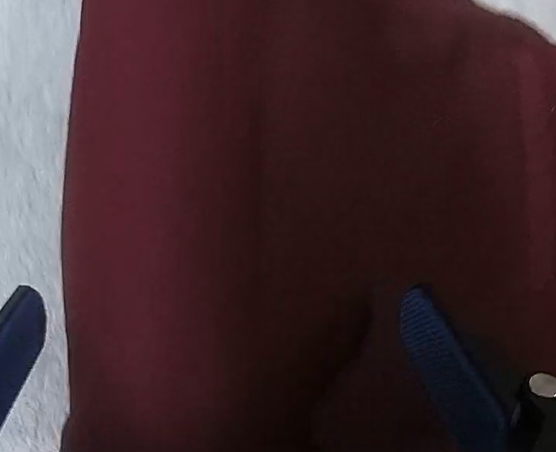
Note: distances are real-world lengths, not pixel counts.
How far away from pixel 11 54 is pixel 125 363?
12.0cm

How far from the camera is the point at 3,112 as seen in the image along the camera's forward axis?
0.464 feet

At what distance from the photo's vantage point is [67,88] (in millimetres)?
155

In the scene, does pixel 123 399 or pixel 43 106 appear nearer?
pixel 123 399

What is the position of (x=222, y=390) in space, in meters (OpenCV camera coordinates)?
(-0.012, 0.039, 0.106)

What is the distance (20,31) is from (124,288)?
4.50 inches

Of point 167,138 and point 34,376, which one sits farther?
point 34,376

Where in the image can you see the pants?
(300, 172)

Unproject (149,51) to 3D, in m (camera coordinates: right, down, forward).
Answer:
(-0.029, -0.040, 0.101)

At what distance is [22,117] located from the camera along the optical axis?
14.5 centimetres

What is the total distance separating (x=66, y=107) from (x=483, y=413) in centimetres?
15.8

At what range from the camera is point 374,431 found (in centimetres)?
13.5

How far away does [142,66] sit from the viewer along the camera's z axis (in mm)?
101

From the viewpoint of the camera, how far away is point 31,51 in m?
0.148

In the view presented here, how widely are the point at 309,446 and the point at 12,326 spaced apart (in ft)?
0.279

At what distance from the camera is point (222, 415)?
10.6 cm

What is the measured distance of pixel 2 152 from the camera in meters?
0.141
